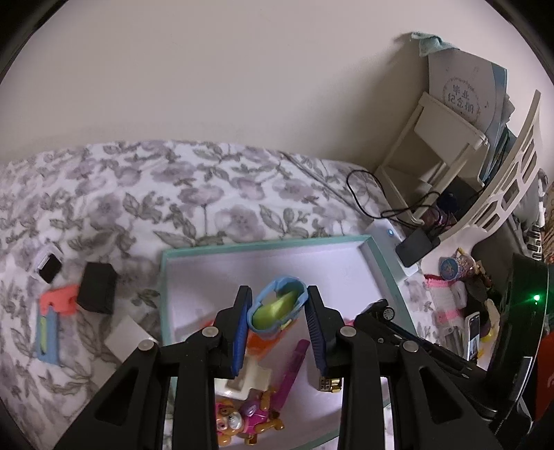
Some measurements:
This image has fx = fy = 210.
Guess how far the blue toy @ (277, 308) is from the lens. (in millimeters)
106 mm
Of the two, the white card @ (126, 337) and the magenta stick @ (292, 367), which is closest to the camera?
The white card
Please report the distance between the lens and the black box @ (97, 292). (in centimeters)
15.4 cm
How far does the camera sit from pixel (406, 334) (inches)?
6.0 in
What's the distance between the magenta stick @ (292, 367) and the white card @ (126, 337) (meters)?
0.163 m
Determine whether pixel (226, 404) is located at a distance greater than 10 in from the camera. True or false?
False
